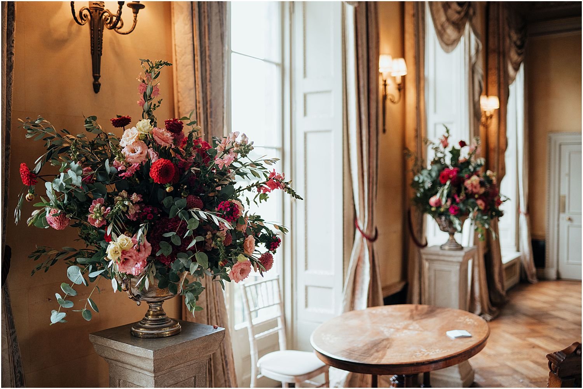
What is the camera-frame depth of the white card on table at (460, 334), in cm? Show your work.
Edge pixels: (446, 335), (469, 333)
Real span across the line of sight ≈ 13.0 cm
Span in the image = √((469 - 446)² + (335 - 333)²) = 23 px
Focal length ≈ 510 px
Depth = focal length · real span / span in the image = 510 · 13.0 / 23 = 288.3 cm
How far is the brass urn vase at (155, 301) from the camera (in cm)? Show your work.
Edge pixels: (154, 278), (154, 338)
Real span across the line of sight ≈ 22.2 cm
Span in the image = 338 - 278 = 60 px
Depth = focal length · real span / span in the image = 510 · 22.2 / 60 = 188.7 cm
